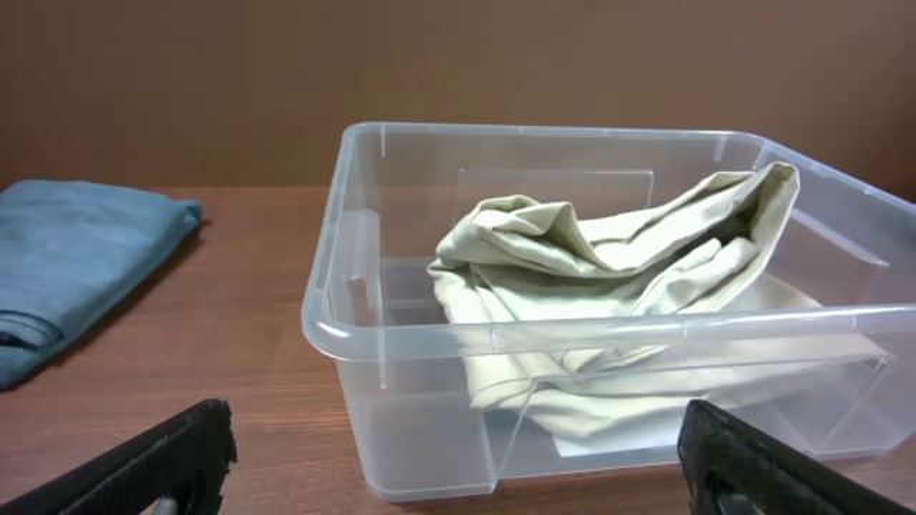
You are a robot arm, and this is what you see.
Q1. If this image were displayed normally, would the part of the cloth seen at (90, 233) show up on the right or left half?
A) right
B) left
A1. B

Q2. With x increasing rightward, is the step dx from the image centre to the cloth seen at (90, 233) positive?
A) no
B) yes
A2. A

